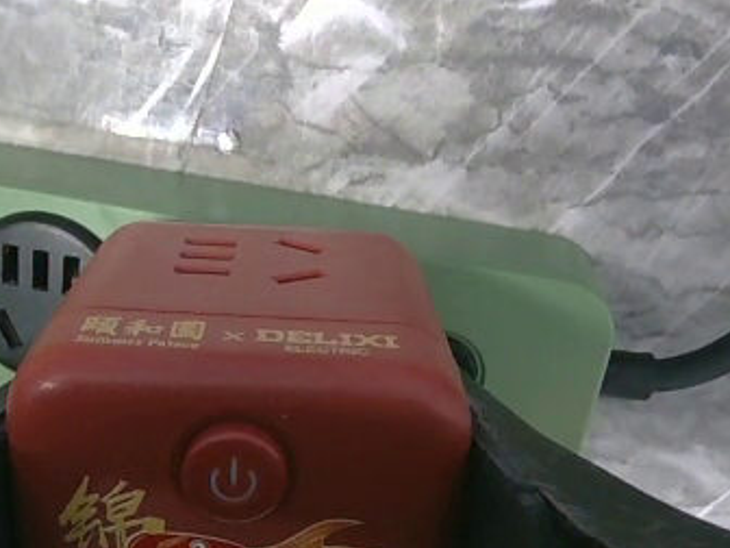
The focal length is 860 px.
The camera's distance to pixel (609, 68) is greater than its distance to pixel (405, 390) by 75 millimeters.
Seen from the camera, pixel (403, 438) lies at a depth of 101 millimeters.
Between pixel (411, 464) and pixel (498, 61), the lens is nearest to pixel (411, 464).
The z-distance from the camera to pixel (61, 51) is 181 millimeters.
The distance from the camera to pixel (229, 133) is 184 millimeters.
